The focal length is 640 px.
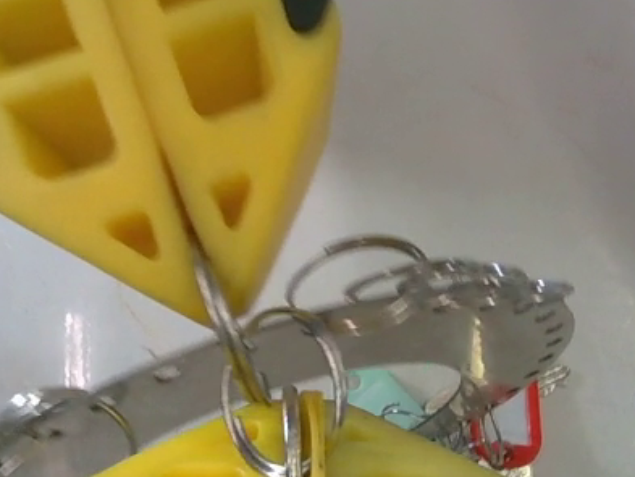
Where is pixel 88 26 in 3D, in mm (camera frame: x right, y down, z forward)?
(-26, -24, 68)

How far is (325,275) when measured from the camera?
246 millimetres

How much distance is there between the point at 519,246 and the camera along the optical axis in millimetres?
248

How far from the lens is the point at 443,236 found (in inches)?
9.89

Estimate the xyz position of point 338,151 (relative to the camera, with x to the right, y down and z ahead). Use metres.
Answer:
(0.009, -0.038, 0.272)

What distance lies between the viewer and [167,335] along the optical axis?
238 mm

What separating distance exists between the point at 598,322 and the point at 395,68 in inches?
5.48

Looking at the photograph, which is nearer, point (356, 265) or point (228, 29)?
point (228, 29)

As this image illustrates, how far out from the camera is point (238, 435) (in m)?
0.077

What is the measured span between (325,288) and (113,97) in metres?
0.179

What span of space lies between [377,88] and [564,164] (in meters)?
0.087

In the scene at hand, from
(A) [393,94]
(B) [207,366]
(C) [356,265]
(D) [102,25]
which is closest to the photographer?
(D) [102,25]

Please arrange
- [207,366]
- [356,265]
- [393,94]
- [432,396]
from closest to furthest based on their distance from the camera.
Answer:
[207,366] < [432,396] < [356,265] < [393,94]

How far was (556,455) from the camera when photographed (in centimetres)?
21.4

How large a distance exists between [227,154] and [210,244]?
0.011 metres

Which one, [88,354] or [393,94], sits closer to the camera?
[88,354]

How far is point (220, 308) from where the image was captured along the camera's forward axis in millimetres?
77

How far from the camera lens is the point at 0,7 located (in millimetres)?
68

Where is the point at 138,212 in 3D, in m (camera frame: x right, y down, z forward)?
(-0.021, -0.003, 0.074)

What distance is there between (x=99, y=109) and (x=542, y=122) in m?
0.238

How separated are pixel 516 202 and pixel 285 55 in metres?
0.202

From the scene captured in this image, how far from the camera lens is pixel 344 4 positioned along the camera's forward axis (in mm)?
312

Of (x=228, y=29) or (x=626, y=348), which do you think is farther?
(x=626, y=348)
